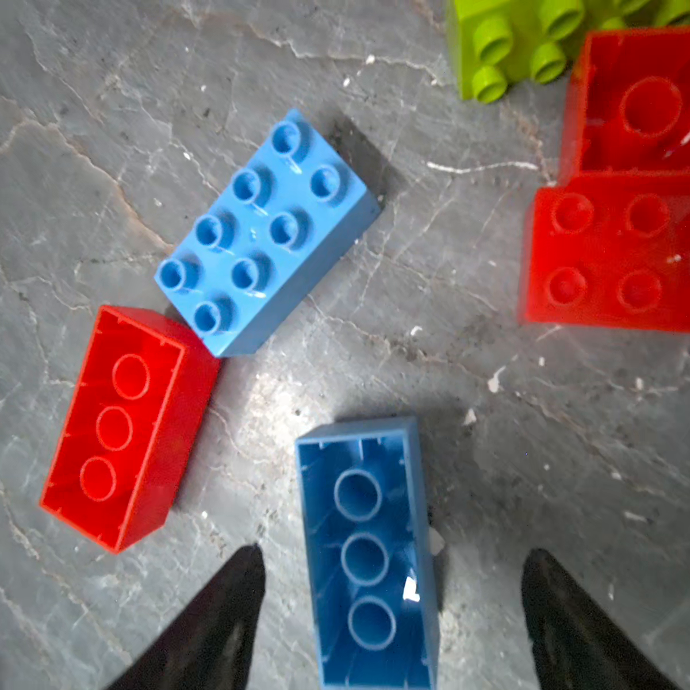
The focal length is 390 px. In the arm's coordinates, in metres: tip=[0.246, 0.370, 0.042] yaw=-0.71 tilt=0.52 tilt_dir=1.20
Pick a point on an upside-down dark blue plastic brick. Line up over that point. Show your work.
Upside-down dark blue plastic brick: pixel (368, 555)
Going straight down, the gripper lands at: (397, 546)
Error right in the image ~ -0.010 m
Error up in the image ~ -0.004 m
Image right, in the arm's axes = (cos(yaw), sin(yaw)) = (cos(-0.71), sin(-0.71)) = (0.758, -0.652)
Image up, in the arm's axes = (-sin(yaw), cos(yaw)) = (0.652, 0.758)
Move = error right * image right + error up * image up = -0.010 * (0.758, -0.652) + (-0.004) * (0.652, 0.758) = (-0.010, 0.003) m
New position = tip + move = (0.246, 0.370) + (-0.010, 0.003) = (0.236, 0.373) m
Length of the move = sqrt((-0.010)**2 + 0.003**2) = 0.010 m
Lined up to begin with (within 0.02 m)? 0.010 < 0.02, so yes
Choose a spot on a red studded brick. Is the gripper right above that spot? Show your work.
Red studded brick: pixel (678, 263)
Going straight down, the gripper lands at: (397, 546)
Error right in the image ~ 0.067 m
Error up in the image ~ 0.068 m
Image right, in the arm's axes = (cos(yaw), sin(yaw)) = (cos(-0.71), sin(-0.71)) = (0.758, -0.652)
Image up, in the arm's axes = (-sin(yaw), cos(yaw)) = (0.652, 0.758)
Move = error right * image right + error up * image up = 0.067 * (0.758, -0.652) + 0.068 * (0.652, 0.758) = (0.095, 0.008) m
New position = tip + move = (0.246, 0.370) + (0.095, 0.008) = (0.341, 0.378) m
Length of the move = sqrt(0.095**2 + 0.008**2) = 0.095 m
Lined up (within 0.02 m)? 0.095 >= 0.02, so no
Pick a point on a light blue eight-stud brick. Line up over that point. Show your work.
Light blue eight-stud brick: pixel (266, 233)
Going straight down, the gripper lands at: (397, 546)
Error right in the image ~ -0.035 m
Error up in the image ~ 0.079 m
Image right, in the arm's axes = (cos(yaw), sin(yaw)) = (cos(-0.71), sin(-0.71)) = (0.758, -0.652)
Image up, in the arm's axes = (-sin(yaw), cos(yaw)) = (0.652, 0.758)
Move = error right * image right + error up * image up = -0.035 * (0.758, -0.652) + 0.079 * (0.652, 0.758) = (0.025, 0.083) m
New position = tip + move = (0.246, 0.370) + (0.025, 0.083) = (0.271, 0.453) m
Length of the move = sqrt(0.025**2 + 0.083**2) = 0.087 m
Lined up to begin with (within 0.02 m)? 0.087 >= 0.02, so no
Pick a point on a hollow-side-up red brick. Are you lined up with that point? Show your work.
Hollow-side-up red brick: pixel (129, 427)
Going straight down, the gripper lands at: (397, 546)
Error right in the image ~ -0.082 m
Error up in the image ~ 0.028 m
Image right, in the arm's axes = (cos(yaw), sin(yaw)) = (cos(-0.71), sin(-0.71)) = (0.758, -0.652)
Image up, in the arm's axes = (-sin(yaw), cos(yaw)) = (0.652, 0.758)
Move = error right * image right + error up * image up = -0.082 * (0.758, -0.652) + 0.028 * (0.652, 0.758) = (-0.044, 0.075) m
New position = tip + move = (0.246, 0.370) + (-0.044, 0.075) = (0.202, 0.445) m
Length of the move = sqrt((-0.044)**2 + 0.075**2) = 0.087 m
Lined up (within 0.02 m)? 0.087 >= 0.02, so no
